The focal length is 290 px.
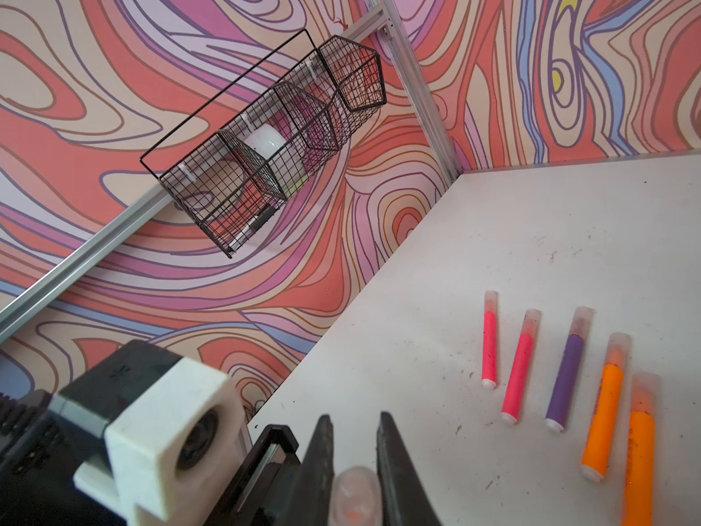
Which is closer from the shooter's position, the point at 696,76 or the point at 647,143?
the point at 696,76

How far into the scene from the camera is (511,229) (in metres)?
0.50

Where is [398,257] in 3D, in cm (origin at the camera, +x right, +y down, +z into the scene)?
(10.4, -1.0, 64.2)

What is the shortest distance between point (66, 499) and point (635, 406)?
0.40 m

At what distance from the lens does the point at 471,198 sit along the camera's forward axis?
632 mm

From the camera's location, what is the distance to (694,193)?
362 millimetres

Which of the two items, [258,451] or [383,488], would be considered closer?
[383,488]

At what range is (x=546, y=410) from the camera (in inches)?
11.31

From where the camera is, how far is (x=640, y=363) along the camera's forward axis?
281 millimetres

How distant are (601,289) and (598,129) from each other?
0.31m

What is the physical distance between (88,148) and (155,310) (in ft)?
0.83

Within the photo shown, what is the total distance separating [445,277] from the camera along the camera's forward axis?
1.682ft

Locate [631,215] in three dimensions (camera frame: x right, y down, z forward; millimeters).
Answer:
(373, -58, 389)

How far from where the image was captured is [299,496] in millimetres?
62

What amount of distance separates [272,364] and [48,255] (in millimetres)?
401

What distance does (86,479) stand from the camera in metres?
0.10

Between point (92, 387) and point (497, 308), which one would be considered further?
point (497, 308)

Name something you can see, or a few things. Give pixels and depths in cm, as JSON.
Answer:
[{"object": "purple pen", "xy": [568, 368], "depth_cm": 30.1}]
